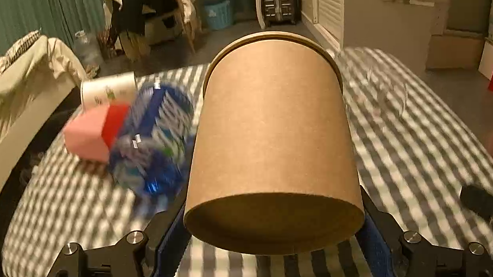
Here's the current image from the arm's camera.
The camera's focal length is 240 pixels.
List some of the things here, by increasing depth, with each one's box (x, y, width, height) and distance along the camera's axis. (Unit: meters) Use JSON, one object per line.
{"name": "blue plastic bottle", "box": [108, 80, 86, 118], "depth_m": 0.167}
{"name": "pink box", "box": [63, 103, 66, 60], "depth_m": 0.197}

